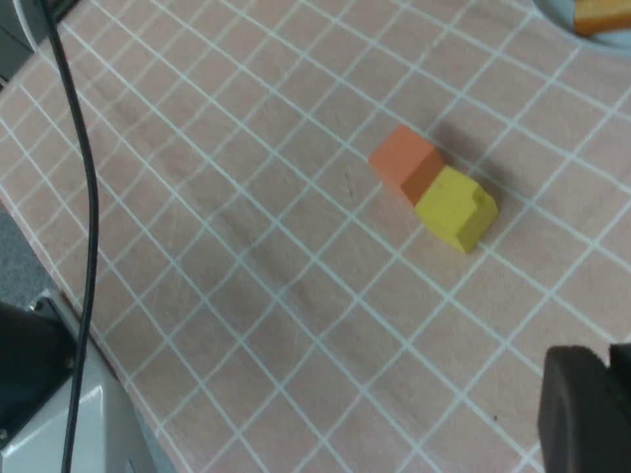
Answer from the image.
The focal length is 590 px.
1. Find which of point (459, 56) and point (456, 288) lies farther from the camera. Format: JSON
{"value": "point (459, 56)"}
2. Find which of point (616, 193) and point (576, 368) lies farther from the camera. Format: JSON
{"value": "point (616, 193)"}
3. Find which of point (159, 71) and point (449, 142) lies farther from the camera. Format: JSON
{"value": "point (159, 71)"}
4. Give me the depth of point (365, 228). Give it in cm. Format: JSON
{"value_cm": 42.1}
